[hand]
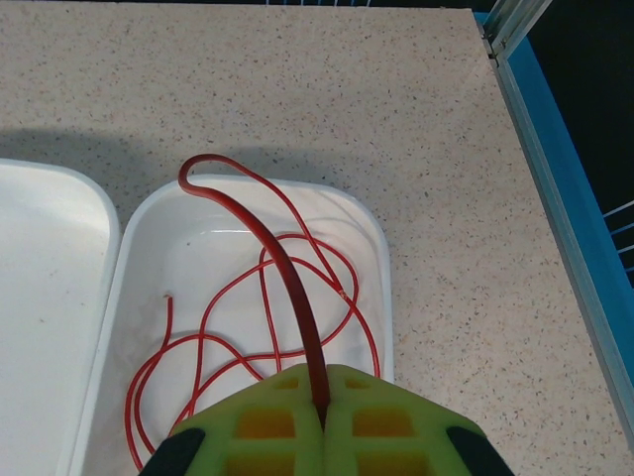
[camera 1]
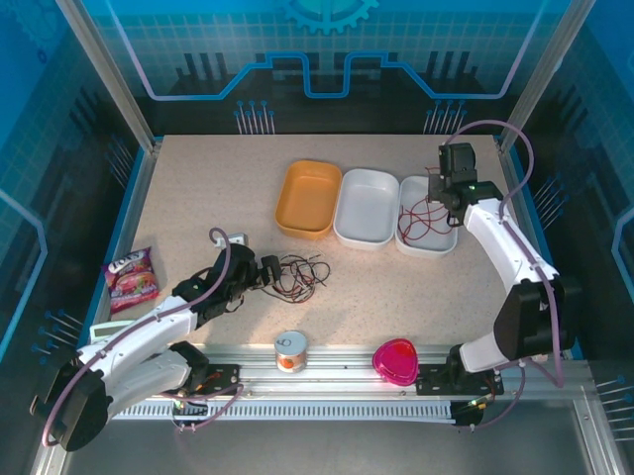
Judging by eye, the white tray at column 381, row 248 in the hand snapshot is 9.8 inches from the camera.
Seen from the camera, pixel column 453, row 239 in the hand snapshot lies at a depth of 13.1 inches.
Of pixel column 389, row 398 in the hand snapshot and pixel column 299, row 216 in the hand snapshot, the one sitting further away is pixel column 299, row 216 in the hand snapshot.
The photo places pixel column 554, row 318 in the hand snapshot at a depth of 12.6 inches.
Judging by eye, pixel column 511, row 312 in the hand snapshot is 12.5 inches from the camera.
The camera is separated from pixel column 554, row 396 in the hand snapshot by 11.7 inches.
